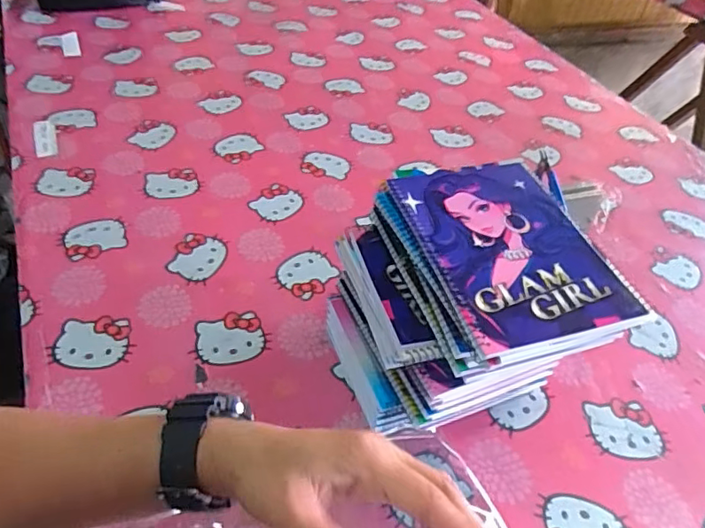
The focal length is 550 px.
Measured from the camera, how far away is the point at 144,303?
670 mm

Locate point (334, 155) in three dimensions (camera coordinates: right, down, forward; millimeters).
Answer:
(-30, -185, 938)

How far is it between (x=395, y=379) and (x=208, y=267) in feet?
1.02

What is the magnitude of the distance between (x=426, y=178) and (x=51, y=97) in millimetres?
827

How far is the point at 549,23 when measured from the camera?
2552mm

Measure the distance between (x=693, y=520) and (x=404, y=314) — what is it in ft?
1.20

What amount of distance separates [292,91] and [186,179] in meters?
0.35

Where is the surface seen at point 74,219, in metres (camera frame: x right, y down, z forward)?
(-0.390, -0.063, 0.769)

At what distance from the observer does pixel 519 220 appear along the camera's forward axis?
48.9 cm

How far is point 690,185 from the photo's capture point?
3.233 feet

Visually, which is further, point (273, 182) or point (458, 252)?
point (273, 182)

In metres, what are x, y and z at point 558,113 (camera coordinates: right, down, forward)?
(0.431, -0.315, 1.154)

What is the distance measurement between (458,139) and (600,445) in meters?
0.62

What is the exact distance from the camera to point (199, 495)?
0.934ft

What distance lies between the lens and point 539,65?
1.33 metres

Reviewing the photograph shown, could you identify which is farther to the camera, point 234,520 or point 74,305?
point 74,305

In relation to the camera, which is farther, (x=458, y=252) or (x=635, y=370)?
(x=635, y=370)

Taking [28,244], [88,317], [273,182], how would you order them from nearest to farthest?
[88,317] → [28,244] → [273,182]

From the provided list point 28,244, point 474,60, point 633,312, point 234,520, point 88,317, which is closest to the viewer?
point 633,312

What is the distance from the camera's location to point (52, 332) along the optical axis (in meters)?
0.63

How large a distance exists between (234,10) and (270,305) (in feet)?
3.29

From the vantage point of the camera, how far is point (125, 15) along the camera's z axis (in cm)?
124.6

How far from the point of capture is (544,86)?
4.087ft
